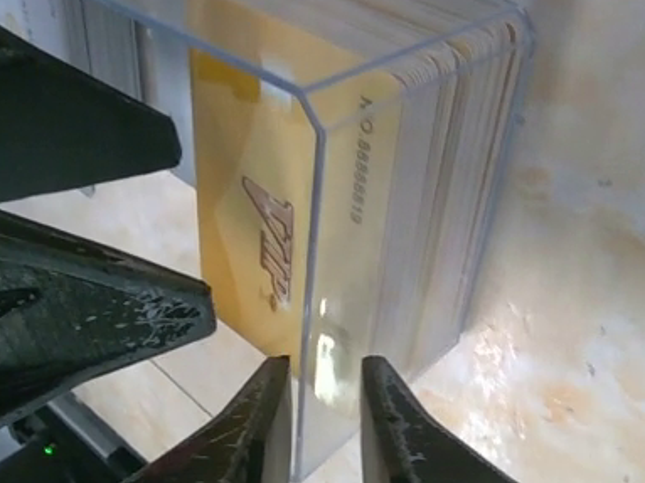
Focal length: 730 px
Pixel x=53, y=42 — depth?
~0.208 meters.

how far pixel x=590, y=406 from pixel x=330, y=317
~0.072 meters.

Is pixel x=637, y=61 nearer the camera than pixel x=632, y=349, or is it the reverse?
Pixel x=637, y=61.

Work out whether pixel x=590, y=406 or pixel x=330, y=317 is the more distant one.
Pixel x=590, y=406.

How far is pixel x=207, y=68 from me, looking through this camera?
~0.150 meters.

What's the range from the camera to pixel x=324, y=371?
~0.157 meters.

